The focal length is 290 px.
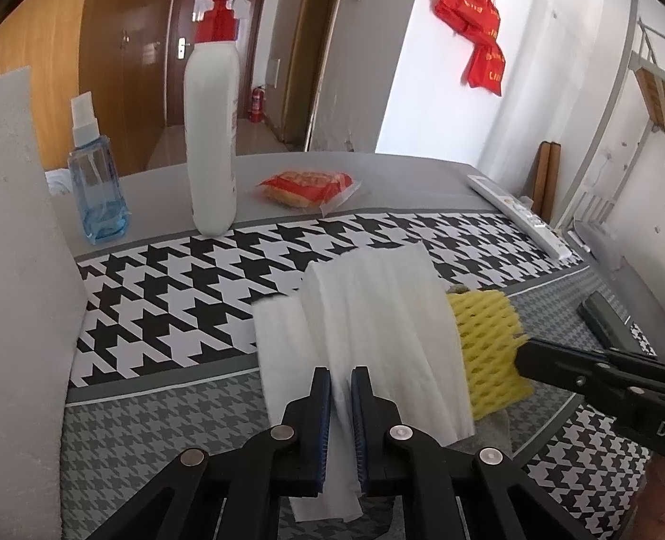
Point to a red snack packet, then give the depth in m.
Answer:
(307, 186), 0.254 m

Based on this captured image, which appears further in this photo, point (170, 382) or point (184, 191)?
point (184, 191)

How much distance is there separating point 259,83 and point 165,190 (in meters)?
3.52

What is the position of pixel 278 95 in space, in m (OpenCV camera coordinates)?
(-0.538, -1.749, 2.503)

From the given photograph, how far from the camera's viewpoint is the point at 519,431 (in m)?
0.13

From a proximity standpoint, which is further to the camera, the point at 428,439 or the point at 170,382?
the point at 170,382

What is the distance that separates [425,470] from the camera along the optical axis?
56mm

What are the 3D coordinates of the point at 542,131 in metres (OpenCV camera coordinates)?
(1.444, -1.024, 1.490)

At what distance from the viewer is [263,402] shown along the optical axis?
12.9 centimetres

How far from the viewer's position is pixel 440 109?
1.20 meters

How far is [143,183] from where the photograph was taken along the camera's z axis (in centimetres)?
27.2

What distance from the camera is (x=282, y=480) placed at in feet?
0.19

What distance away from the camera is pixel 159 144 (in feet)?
7.75

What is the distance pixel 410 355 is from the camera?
12.2cm

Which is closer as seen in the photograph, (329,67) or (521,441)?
(521,441)

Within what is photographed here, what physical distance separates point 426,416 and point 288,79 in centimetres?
273.0

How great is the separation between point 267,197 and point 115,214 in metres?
0.14

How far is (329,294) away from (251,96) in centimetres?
368.6

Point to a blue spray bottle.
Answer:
[95, 184]
